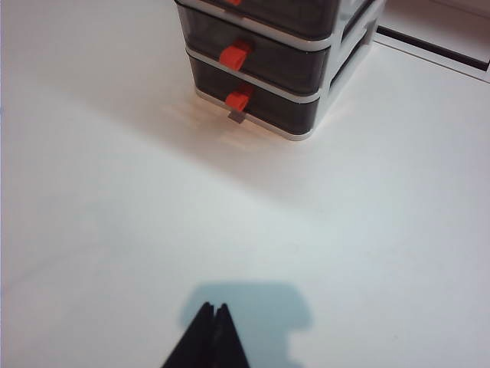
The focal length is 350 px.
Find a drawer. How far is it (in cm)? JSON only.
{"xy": [292, 116], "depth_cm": 29.9}
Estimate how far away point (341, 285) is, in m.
0.254
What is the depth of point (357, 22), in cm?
30.2
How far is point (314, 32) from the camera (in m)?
0.228
